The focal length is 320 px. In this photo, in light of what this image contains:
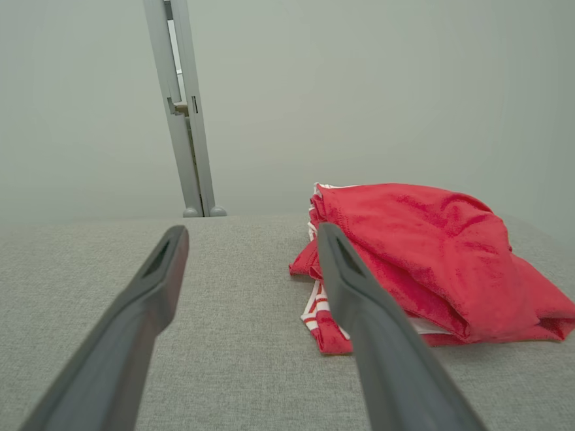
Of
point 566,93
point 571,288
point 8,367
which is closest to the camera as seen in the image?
point 8,367

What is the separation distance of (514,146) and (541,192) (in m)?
0.136

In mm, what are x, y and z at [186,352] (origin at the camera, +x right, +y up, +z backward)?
(-82, -112, -256)

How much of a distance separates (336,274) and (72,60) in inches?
30.57

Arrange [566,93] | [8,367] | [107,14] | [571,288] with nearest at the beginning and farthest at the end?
[8,367]
[571,288]
[107,14]
[566,93]

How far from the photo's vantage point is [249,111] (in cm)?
67.6

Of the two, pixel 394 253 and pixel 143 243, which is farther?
pixel 143 243

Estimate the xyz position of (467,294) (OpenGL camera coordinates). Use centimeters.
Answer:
(12.5, -5.5, -24.5)

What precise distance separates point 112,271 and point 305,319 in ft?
0.729

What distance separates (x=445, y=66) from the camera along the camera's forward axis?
0.648 m

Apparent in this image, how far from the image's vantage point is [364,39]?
62.0 centimetres

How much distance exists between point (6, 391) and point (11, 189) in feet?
2.470

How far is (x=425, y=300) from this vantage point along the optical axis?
0.256 metres

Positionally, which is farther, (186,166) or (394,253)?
(186,166)

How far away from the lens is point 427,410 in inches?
2.28

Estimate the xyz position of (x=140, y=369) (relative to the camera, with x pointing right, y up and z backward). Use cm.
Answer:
(-3.2, -3.4, -6.8)

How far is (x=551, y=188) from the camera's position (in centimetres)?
77.2

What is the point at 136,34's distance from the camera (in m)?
0.595

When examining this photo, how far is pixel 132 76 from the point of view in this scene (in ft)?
2.068

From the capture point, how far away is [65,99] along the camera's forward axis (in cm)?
64.4

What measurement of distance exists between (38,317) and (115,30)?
22.52 inches

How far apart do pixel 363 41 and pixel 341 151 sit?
216 millimetres

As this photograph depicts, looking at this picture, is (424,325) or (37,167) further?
(37,167)
